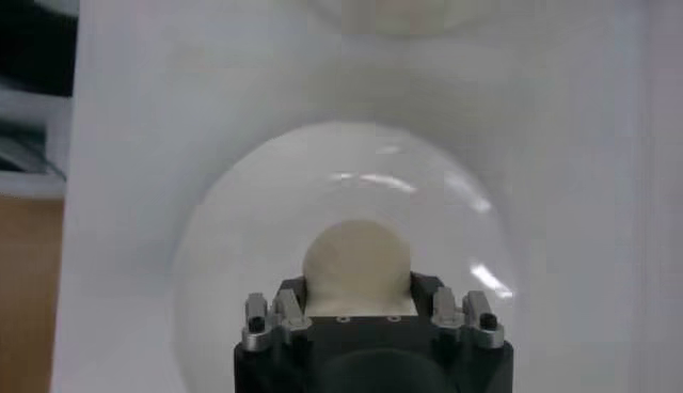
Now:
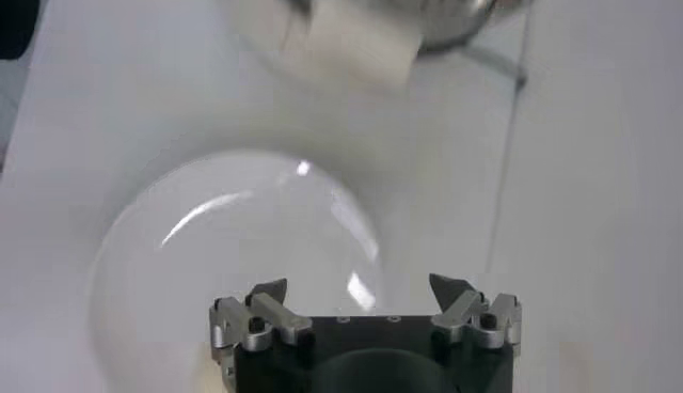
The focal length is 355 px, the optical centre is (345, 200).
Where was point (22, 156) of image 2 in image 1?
[76, 175]
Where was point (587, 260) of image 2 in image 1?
out of view
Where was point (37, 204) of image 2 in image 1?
[98, 224]
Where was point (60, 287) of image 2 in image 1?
[134, 312]
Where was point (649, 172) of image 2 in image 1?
out of view
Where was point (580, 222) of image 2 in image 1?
out of view
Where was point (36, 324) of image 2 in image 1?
[117, 354]
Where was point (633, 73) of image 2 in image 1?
out of view
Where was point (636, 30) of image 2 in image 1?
out of view
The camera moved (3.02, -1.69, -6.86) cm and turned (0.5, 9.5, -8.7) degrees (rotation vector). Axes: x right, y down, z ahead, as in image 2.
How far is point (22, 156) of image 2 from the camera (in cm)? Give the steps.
In image 1: (76, 175)
Lens distortion: small
With the camera's turn undone = (76, 175) rotated by (-0.5, -9.5, 8.7) degrees = (-22, 123)
Disparity in x = -22 − 22 = -44 px
Pixels from centre = -22 − 345 = -367 px
Depth = (focal length × move right − pixels from centre × move ahead) ÷ disparity = (355 × 3.02 − (-367) × (-6.86)) ÷ (-44) = (1072.1 − 2517.62) ÷ (-44) = -1445.52 ÷ (-44) = 32.9 cm
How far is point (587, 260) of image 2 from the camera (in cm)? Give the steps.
In image 1: out of view, so can't triangulate
Estimated depth ≈ 52.7 cm
